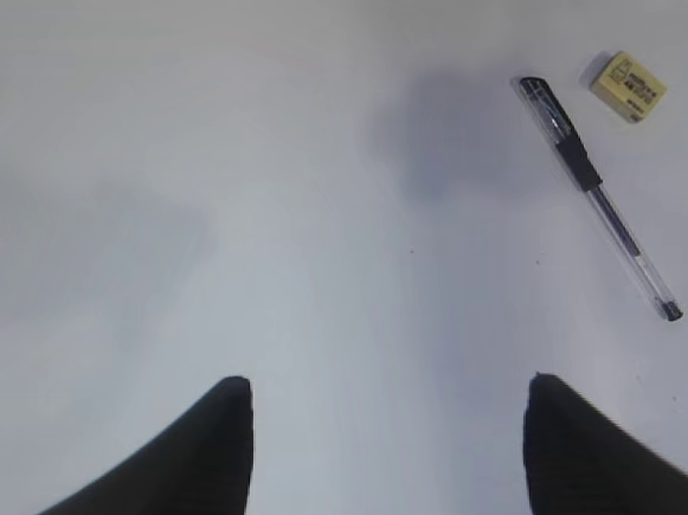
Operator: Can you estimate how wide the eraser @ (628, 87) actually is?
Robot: It's about 3.3cm across.
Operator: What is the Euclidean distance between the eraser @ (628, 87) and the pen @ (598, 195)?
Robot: My estimate is 5.7cm.
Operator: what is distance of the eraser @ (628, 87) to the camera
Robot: Approximately 30.5cm.
